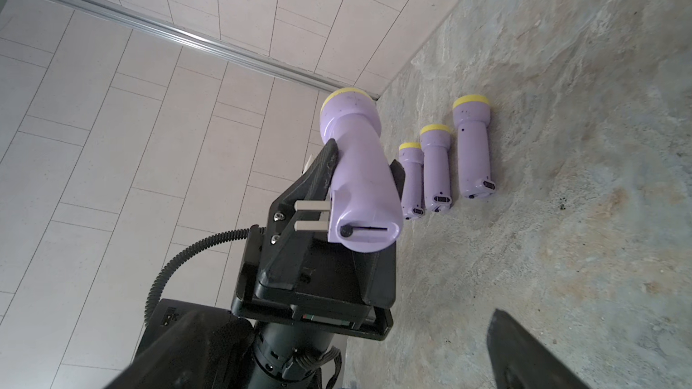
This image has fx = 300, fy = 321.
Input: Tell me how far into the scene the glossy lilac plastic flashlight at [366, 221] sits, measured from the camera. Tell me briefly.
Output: Maybe 15.3 centimeters.
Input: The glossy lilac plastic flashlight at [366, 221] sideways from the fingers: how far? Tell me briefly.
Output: Should be 1.1 centimeters right.
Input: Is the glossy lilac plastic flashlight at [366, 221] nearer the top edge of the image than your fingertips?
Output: Yes.
